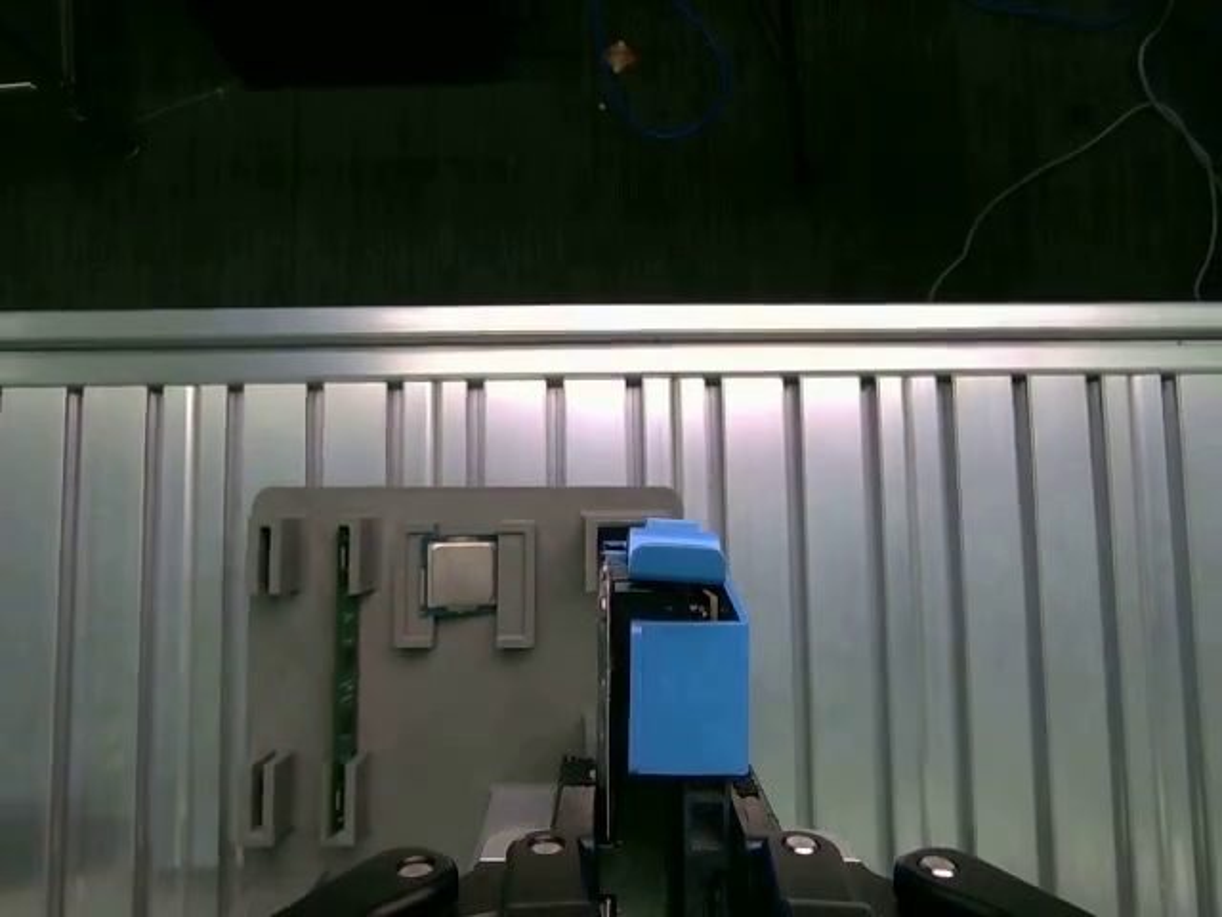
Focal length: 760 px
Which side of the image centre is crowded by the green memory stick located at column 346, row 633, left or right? left
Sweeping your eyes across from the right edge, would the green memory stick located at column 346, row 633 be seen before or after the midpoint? after
